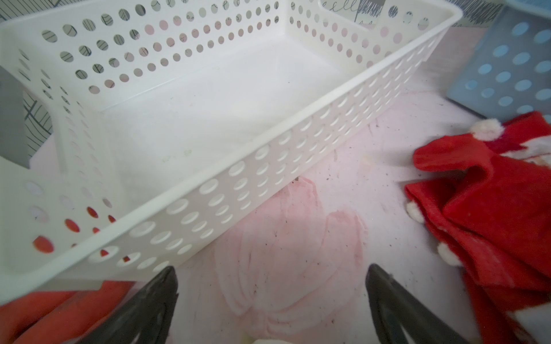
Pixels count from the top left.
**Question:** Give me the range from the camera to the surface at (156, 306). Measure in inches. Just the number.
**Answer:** 3.1

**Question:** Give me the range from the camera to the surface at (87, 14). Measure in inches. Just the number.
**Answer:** 6.6

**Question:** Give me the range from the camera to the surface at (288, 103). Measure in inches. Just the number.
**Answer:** 8.3

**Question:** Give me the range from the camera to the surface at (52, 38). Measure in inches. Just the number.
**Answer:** 6.5

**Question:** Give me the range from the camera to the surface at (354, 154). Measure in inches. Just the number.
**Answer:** 7.0

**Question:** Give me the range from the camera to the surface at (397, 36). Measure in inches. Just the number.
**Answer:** 7.0

